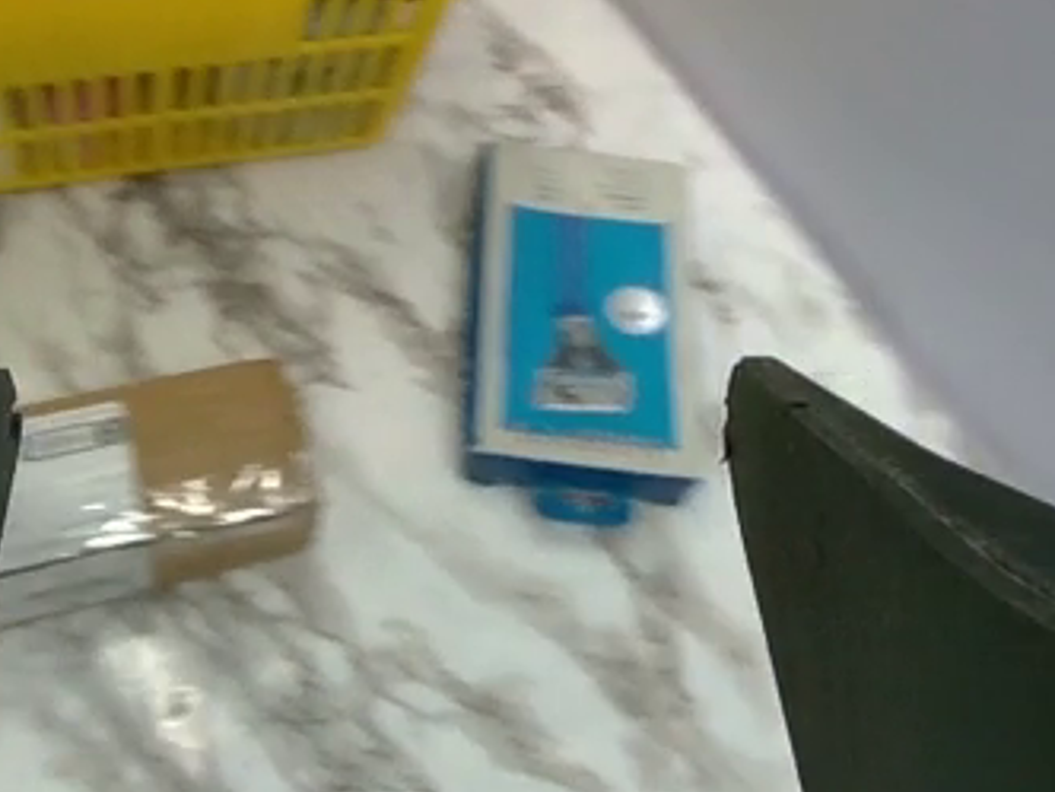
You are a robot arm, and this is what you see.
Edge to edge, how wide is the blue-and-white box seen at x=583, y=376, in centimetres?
11.7 cm
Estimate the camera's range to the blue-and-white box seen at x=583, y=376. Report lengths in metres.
0.641 m
